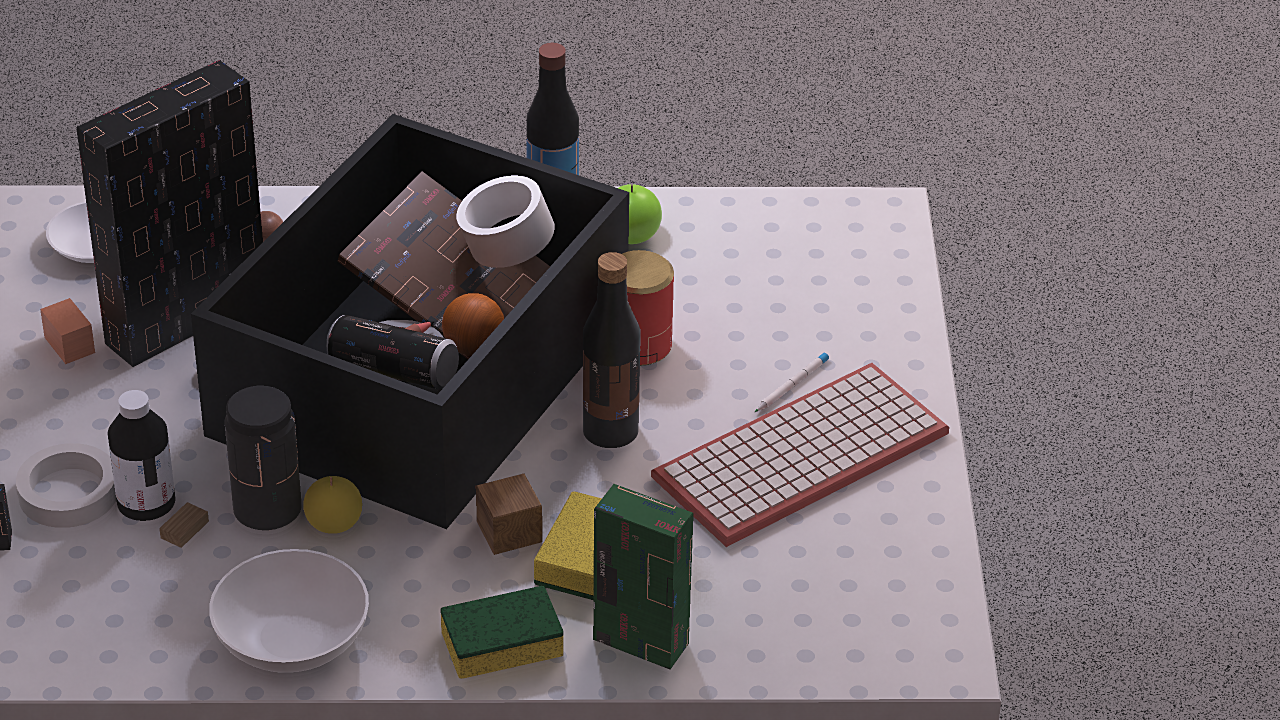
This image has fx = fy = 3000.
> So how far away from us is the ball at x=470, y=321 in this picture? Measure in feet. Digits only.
10.4
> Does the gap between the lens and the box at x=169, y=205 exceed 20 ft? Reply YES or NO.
NO
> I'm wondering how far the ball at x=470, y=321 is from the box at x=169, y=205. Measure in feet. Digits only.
1.1
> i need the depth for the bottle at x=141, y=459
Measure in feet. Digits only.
10.0
